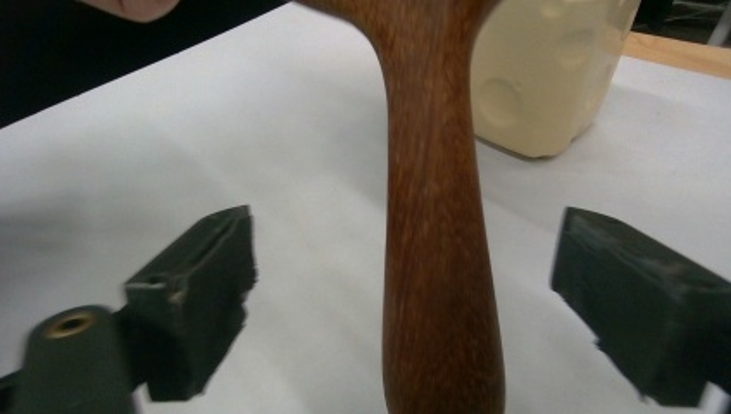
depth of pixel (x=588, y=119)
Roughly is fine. 26 centimetres
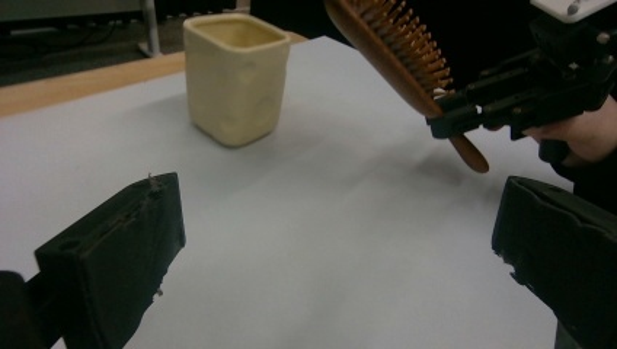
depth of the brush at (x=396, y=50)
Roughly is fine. 25 centimetres
